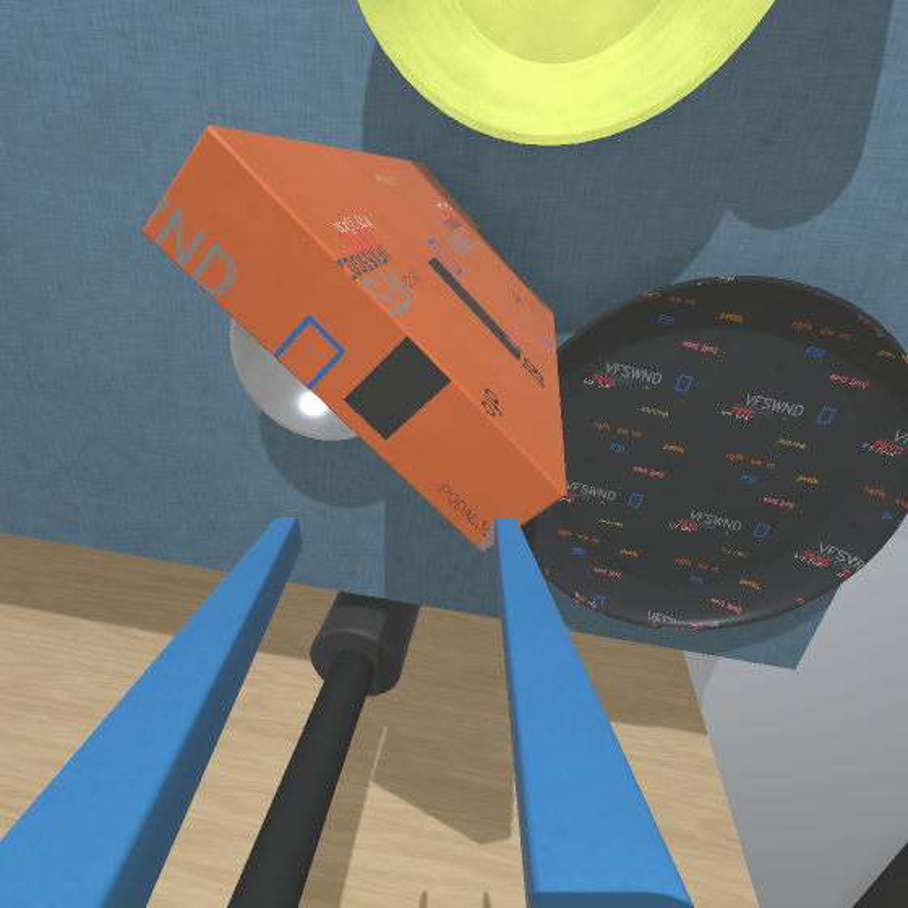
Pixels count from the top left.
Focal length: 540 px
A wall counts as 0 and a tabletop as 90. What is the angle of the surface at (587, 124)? ~30 deg
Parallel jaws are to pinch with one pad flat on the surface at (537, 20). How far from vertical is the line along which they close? ~0 deg
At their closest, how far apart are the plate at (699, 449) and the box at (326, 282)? ~0.016 m
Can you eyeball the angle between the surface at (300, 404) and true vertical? ~38 deg
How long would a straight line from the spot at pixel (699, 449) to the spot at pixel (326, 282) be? ~0.325 m
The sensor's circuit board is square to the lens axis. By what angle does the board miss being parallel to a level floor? ~28 deg
